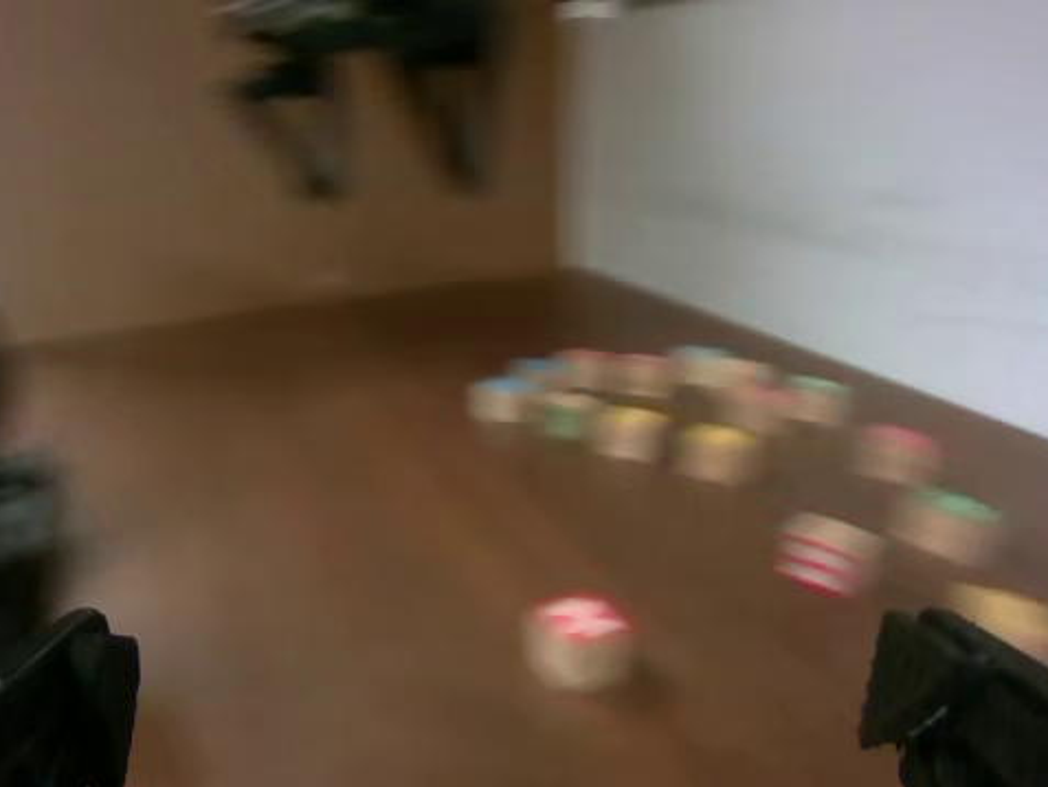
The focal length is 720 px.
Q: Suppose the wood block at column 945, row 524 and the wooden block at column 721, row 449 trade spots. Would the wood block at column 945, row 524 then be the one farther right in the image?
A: No.
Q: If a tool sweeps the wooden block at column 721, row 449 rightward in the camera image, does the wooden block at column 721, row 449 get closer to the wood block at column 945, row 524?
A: Yes.
